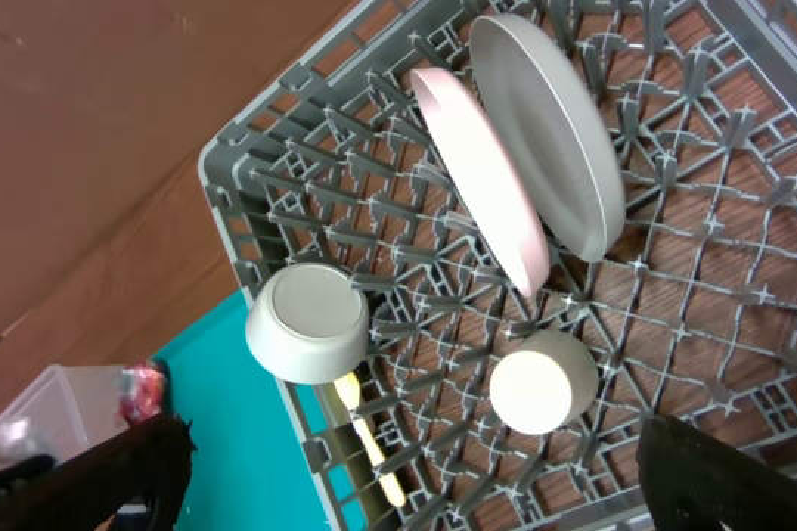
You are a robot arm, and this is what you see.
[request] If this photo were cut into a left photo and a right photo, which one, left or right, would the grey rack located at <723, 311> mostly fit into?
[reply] right
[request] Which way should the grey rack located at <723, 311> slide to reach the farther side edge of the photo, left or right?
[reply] left
